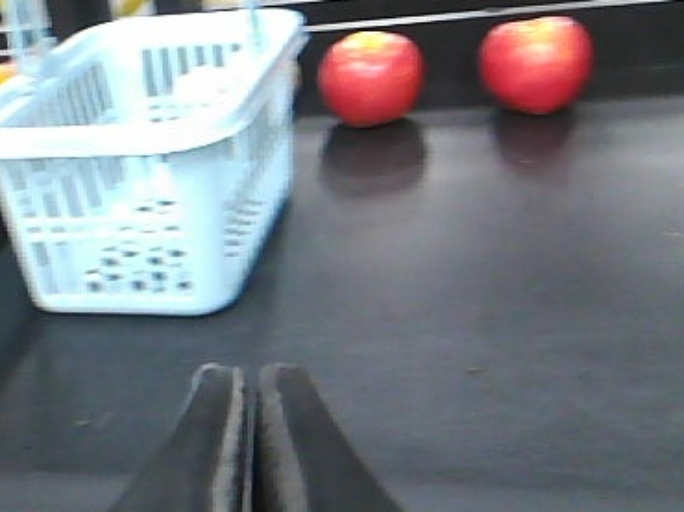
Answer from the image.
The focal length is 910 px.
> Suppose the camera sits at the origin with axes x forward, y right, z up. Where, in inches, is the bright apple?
33.5, 10.5, 5.4
